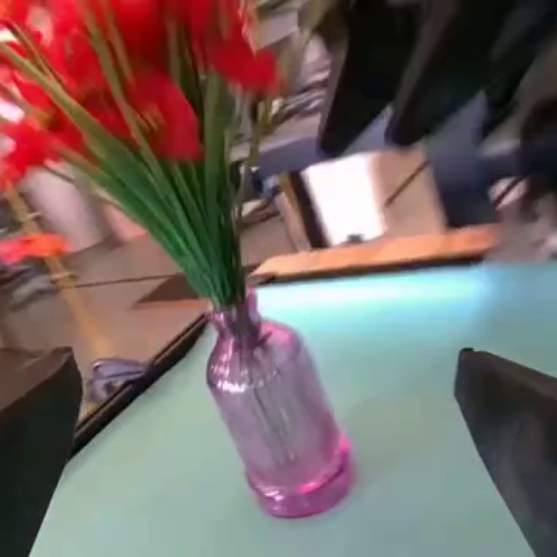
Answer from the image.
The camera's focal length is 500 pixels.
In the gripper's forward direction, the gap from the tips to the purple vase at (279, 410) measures 0.14 metres.
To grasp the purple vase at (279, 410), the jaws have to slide right.
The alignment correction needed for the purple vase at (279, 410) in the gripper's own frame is 0.02 metres to the right and 0.11 metres down.
